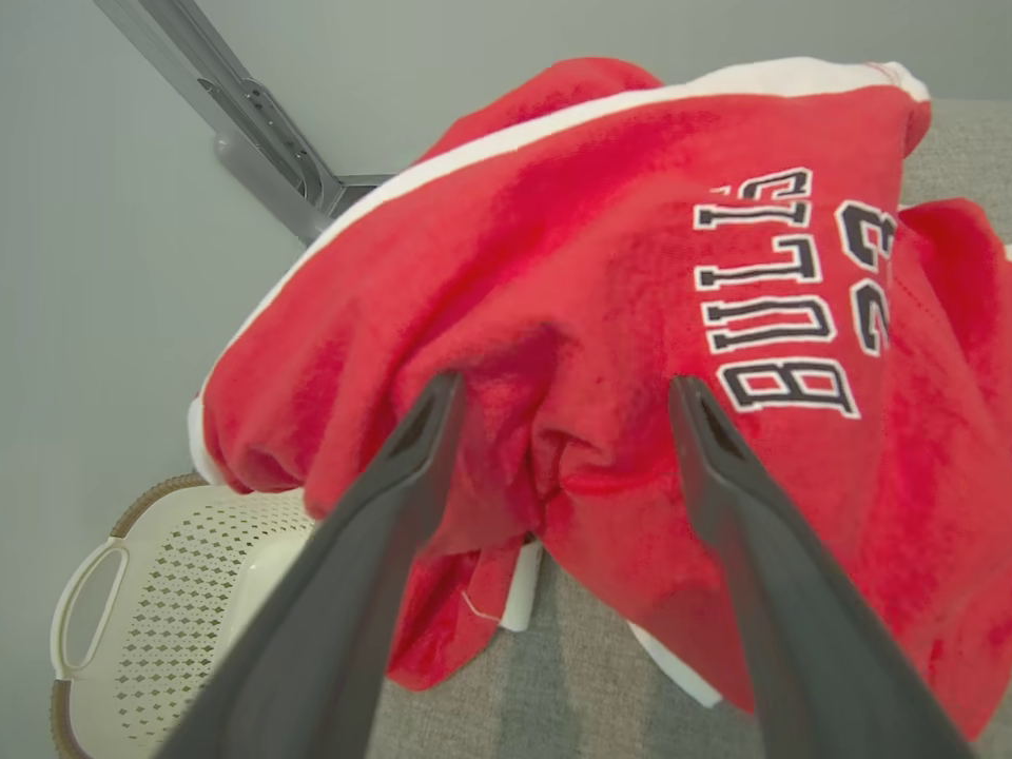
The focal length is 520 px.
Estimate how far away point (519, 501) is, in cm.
11.9
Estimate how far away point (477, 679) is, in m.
0.148
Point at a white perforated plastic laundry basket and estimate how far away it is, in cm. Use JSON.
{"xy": [201, 546], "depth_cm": 53.6}
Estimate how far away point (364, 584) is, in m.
0.065
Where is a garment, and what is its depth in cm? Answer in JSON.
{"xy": [642, 233], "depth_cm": 11.2}
